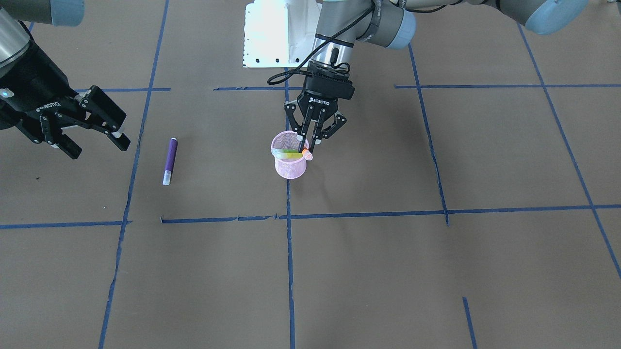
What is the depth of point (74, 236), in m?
0.793
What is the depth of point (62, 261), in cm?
77.5
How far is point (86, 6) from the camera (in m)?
1.089
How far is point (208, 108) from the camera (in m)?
0.960
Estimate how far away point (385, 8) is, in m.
0.610
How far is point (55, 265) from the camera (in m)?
0.769
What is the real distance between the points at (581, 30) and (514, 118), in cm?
49.8
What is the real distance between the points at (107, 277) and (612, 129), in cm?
141.2
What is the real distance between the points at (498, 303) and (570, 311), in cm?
16.9
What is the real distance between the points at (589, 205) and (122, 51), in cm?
139.8
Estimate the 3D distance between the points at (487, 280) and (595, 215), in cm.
36.9
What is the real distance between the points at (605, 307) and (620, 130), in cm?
53.5
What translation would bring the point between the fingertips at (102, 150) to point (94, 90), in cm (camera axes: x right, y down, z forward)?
4.3, -7.2, -8.5
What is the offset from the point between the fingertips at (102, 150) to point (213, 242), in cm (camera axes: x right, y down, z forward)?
9.6, 20.0, 27.3
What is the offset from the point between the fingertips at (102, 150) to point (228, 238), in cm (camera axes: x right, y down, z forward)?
13.1, 19.0, 27.8
